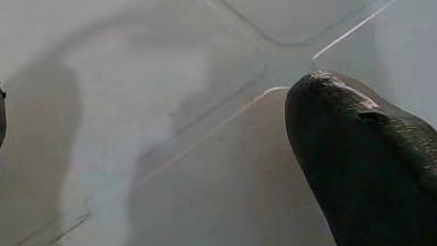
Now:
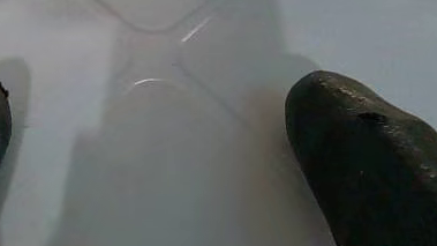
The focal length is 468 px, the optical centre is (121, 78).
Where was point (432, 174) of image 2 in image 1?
on the gripper
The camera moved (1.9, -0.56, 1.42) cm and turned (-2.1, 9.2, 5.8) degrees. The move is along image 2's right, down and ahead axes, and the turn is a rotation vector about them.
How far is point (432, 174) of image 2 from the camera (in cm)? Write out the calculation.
Match in image 1: it moves with the camera, so can't triangulate
Estimated depth ≈ 6.5 cm
